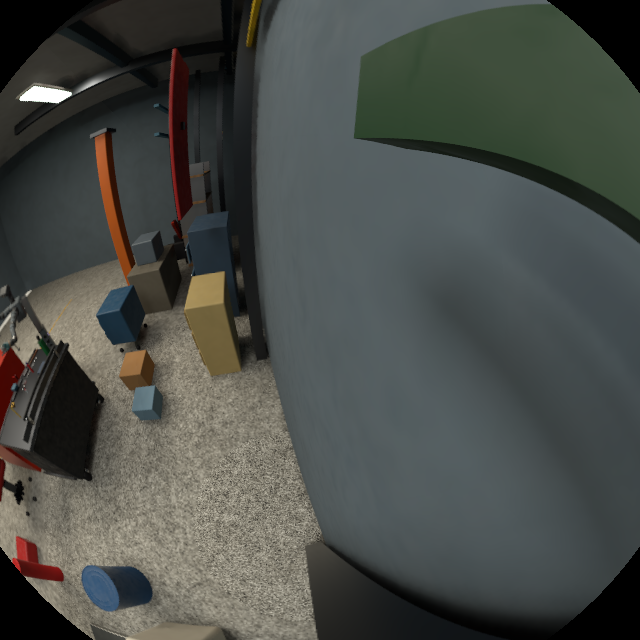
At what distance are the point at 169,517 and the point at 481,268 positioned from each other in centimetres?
227.2

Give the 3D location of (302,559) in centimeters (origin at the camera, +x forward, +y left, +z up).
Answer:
(105.5, 12.4, -169.9)

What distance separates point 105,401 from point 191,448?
1.308 meters

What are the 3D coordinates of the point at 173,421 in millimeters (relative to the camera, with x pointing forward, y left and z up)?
(1803, 1392, -965)

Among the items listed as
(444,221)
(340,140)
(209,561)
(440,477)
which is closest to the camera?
(444,221)

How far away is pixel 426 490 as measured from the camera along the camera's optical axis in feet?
0.534

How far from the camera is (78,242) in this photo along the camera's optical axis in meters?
3.614

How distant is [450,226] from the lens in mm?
117

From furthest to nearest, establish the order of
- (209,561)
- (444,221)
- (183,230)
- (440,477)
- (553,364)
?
(183,230), (209,561), (440,477), (444,221), (553,364)

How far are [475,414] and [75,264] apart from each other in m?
7.973

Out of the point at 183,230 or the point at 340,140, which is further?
the point at 183,230

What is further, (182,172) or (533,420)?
(182,172)

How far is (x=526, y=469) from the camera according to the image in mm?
74

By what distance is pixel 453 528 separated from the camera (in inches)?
4.78

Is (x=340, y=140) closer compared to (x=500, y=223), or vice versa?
(x=500, y=223)

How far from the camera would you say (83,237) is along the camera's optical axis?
11.898ft

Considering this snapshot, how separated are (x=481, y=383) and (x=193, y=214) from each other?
12.396ft

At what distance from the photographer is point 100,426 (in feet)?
5.021

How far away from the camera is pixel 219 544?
105.7cm

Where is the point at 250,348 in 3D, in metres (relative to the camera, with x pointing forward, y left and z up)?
(2.619, 0.797, -0.327)

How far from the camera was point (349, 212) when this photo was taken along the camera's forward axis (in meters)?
0.237

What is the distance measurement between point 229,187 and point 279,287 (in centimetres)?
510.6

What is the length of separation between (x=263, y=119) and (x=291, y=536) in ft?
8.300
